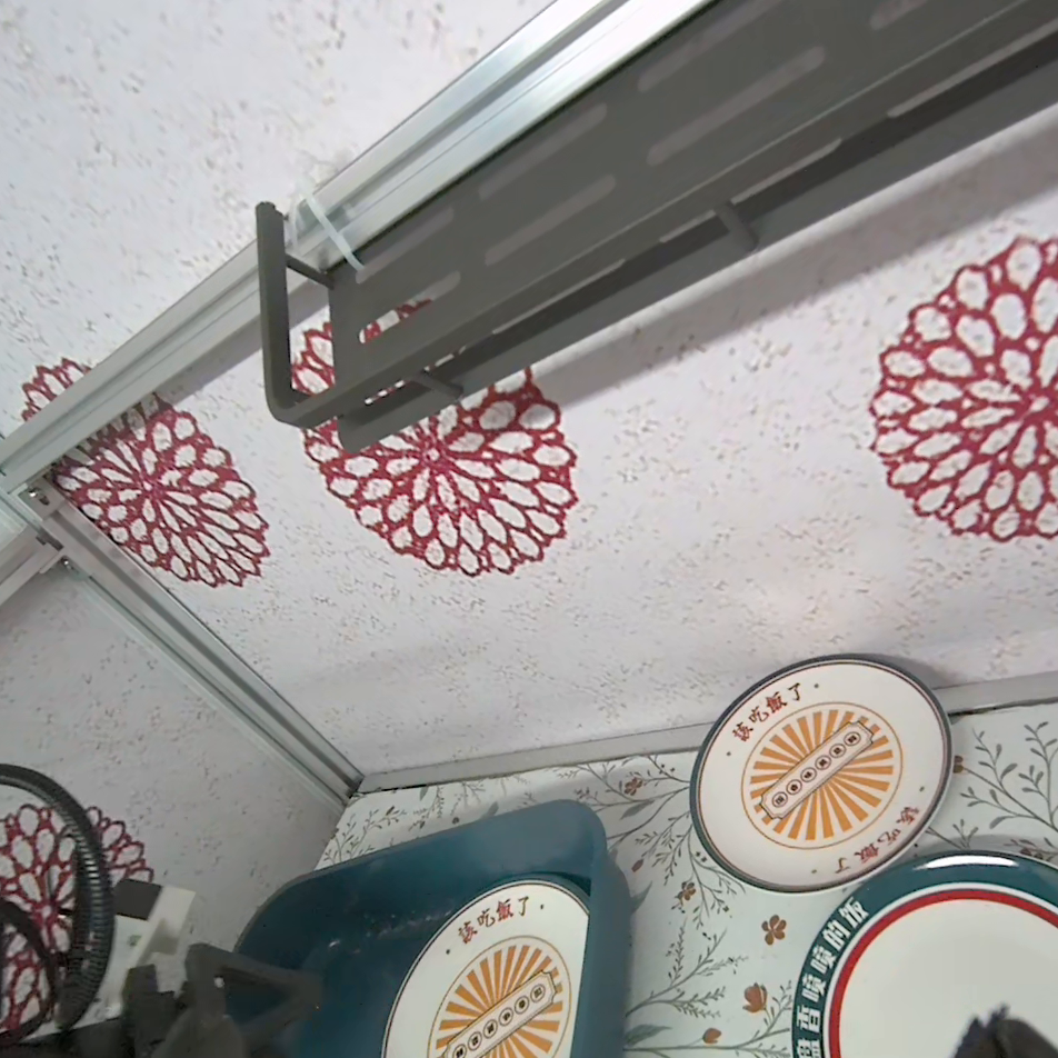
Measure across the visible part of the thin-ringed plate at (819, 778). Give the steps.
Physical span ≈ 17.4 cm
Edges: (691, 799), (950, 748)
Span in the image = sqrt((950 - 691)^2 + (799 - 748)^2) = 264 px
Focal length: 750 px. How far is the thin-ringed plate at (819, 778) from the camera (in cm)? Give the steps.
Distance = focal length * physical span / span in the image = 750 * 17.4 / 264 = 49.4 cm
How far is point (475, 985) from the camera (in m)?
0.530
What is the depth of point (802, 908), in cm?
46.0
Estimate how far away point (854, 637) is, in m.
0.541
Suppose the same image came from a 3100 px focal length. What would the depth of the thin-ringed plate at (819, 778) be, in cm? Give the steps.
Distance = focal length * physical span / span in the image = 3100 * 17.4 / 264 = 204.3 cm
